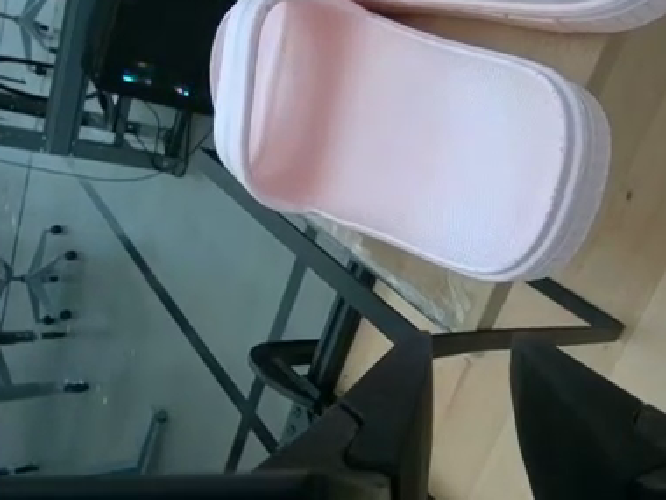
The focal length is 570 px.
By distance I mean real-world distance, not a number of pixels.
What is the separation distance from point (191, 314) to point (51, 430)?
200.7cm

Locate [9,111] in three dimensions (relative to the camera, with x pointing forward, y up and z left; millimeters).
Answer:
(2690, 593, 1370)

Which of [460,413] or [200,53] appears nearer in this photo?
[460,413]

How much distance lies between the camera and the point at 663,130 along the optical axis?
30.5 cm

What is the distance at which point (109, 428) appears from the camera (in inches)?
129.35

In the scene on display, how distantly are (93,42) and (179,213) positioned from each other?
817 millimetres

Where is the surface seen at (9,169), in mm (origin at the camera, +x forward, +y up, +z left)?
(4316, 553, 2203)

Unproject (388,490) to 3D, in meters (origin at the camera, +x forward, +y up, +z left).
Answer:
(0.056, -0.024, -0.006)

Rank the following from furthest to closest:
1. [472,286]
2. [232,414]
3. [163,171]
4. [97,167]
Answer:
[97,167] → [163,171] → [232,414] → [472,286]

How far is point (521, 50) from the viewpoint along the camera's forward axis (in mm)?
206

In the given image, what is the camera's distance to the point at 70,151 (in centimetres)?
252.0

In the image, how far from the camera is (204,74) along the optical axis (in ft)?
7.914

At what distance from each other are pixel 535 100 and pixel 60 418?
4.268 meters

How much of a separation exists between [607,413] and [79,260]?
159.21 inches

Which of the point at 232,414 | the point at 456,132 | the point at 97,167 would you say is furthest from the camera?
the point at 97,167

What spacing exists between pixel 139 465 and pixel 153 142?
59.17 inches

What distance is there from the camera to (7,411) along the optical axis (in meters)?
4.662

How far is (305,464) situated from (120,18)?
2.372 metres

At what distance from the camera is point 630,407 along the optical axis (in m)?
0.068

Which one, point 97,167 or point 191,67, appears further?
point 97,167

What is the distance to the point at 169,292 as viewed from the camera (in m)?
2.834

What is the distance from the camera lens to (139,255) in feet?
10.253

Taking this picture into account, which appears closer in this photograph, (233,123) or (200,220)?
(233,123)
